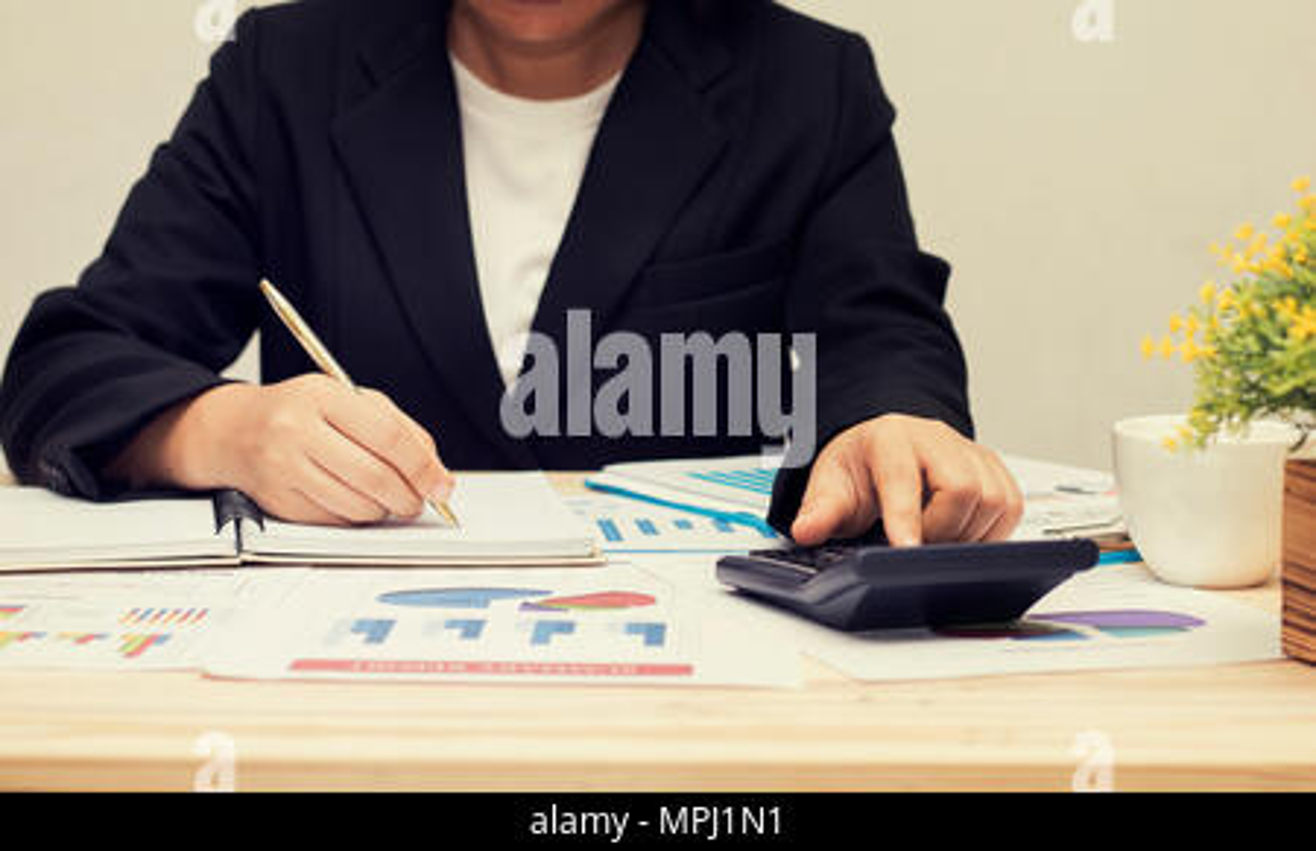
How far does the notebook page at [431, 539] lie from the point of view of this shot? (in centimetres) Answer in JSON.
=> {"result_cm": 116.5}
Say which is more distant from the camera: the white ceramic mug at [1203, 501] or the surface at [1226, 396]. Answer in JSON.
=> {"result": "white ceramic mug at [1203, 501]"}
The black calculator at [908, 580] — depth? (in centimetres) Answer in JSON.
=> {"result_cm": 98.0}
